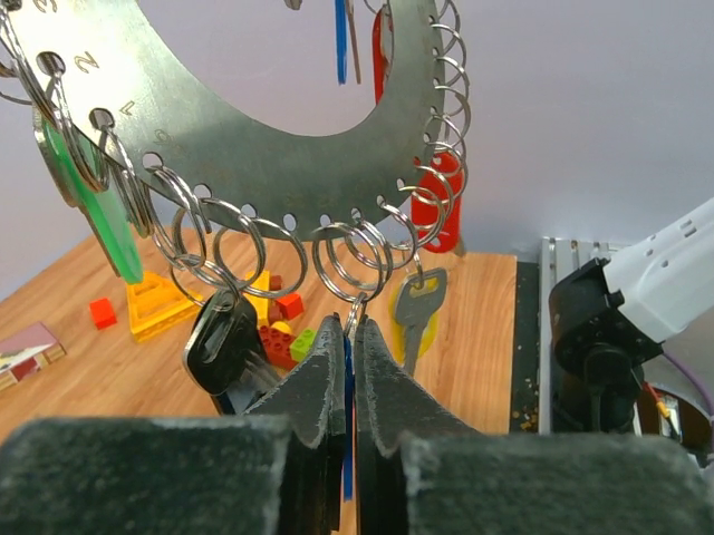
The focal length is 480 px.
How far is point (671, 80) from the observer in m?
0.557

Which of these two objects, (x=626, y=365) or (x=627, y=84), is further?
(x=627, y=84)

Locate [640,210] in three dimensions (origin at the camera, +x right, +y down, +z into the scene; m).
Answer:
(0.385, -0.078, 0.651)

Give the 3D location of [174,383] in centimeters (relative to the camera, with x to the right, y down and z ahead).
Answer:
(-20.2, 12.9, 53.2)

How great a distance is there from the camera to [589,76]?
580 millimetres

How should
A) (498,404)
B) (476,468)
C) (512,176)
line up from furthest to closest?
(512,176) > (498,404) > (476,468)

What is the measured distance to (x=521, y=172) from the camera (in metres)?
0.669

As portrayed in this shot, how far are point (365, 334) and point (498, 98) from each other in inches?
22.83

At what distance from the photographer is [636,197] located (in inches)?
25.27

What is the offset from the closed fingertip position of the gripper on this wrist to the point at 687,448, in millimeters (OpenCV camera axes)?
(297, 143, 276)

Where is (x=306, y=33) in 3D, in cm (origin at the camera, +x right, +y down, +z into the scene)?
(-6.8, -31.5, 65.0)

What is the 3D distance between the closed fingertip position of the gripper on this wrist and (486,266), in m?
0.548

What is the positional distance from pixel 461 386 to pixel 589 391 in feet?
0.442

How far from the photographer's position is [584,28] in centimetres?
55.4

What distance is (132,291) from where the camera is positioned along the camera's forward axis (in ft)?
2.166

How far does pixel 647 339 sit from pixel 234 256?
1.819 feet

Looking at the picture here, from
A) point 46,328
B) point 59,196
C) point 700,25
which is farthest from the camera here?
point 59,196

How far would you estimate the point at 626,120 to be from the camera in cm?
59.5

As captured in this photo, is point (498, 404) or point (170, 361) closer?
point (498, 404)

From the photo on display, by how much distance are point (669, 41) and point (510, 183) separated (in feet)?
0.783

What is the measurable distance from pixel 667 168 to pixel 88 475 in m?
0.726

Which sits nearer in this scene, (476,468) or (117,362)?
(476,468)

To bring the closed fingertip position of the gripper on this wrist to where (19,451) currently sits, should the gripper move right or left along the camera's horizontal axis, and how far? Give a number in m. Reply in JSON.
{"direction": "left", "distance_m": 0.022}

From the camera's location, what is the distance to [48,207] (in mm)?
756

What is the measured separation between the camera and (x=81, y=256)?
0.772m

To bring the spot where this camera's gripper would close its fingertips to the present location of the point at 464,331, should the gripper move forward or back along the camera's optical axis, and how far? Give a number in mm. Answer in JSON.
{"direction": "forward", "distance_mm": 415}

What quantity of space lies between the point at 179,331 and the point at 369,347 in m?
0.541
